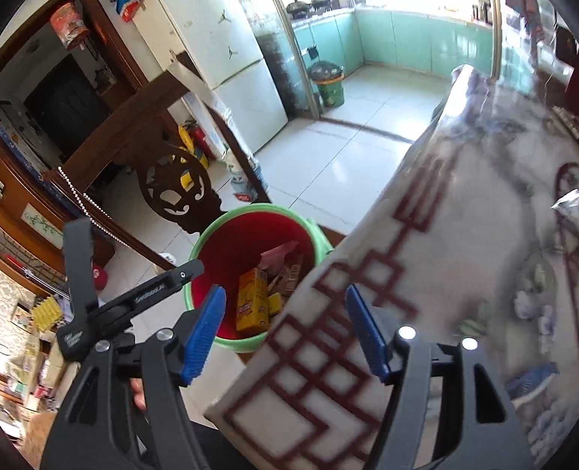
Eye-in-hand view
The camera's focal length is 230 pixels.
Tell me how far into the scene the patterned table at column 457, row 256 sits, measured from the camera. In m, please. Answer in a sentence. The camera is separated from the patterned table at column 457, row 256 by 0.186 m.
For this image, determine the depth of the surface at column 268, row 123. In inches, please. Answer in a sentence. The estimated depth of the surface at column 268, row 123 from the camera is 63.3 in.
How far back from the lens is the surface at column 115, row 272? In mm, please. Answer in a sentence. Looking through the camera, the surface at column 115, row 272 is about 1491 mm away.
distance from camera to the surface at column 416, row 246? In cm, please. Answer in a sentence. Looking through the camera, the surface at column 416, row 246 is about 20.7 cm away.
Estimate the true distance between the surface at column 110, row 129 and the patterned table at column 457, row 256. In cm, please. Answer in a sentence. The patterned table at column 457, row 256 lies at a distance from the surface at column 110, row 129 of about 62.4 cm.
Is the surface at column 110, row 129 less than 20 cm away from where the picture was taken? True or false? false
